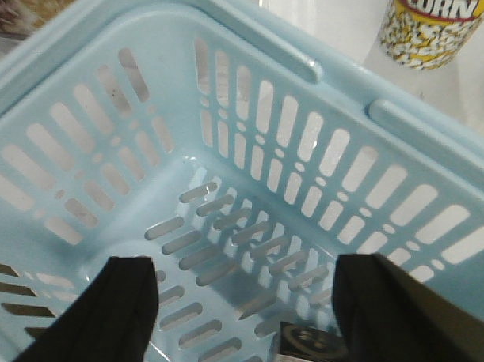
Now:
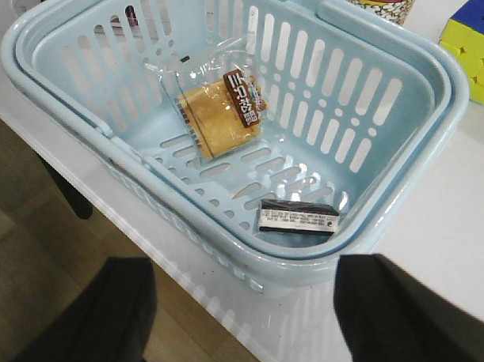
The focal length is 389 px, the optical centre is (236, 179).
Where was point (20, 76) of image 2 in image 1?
out of view
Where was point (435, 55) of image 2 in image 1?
out of view
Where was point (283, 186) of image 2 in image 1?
[305, 298]
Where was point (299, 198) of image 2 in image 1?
[326, 319]
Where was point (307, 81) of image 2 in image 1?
[345, 183]
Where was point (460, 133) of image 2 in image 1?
out of view
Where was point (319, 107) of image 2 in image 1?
[360, 214]
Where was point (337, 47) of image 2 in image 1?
[399, 164]
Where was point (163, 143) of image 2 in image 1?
[149, 232]
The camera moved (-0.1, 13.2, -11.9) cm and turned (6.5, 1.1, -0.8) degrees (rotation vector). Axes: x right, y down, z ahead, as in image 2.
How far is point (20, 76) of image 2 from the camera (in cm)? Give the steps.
Match in image 1: out of view, so can't triangulate
Depth ≈ 27.8 cm
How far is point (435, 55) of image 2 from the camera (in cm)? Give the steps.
Match in image 1: out of view, so can't triangulate
Depth ≈ 29.4 cm
